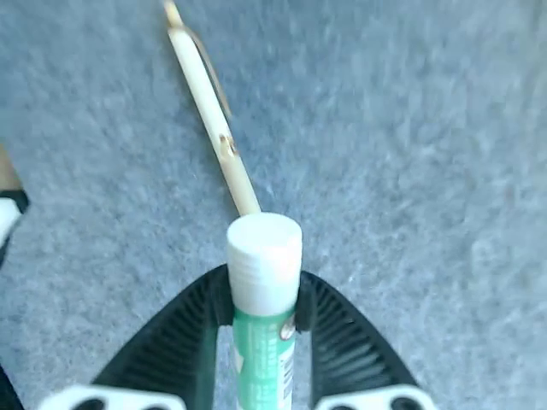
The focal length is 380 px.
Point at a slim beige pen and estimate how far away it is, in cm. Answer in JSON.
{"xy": [210, 111], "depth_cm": 18.6}
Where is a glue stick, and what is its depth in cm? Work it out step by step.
Location: (263, 248)
Endpoints: (235, 311), (294, 311)
Size in pixels = 294 − 235 = 59 px
Physical size ≈ 1.8 cm
Distance = focal length × physical size ÷ size in pixels = 380 × 1.8 ÷ 59 = 11.6 cm
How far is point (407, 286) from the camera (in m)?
0.21
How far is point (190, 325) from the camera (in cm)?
9.8
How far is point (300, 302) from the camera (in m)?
0.12
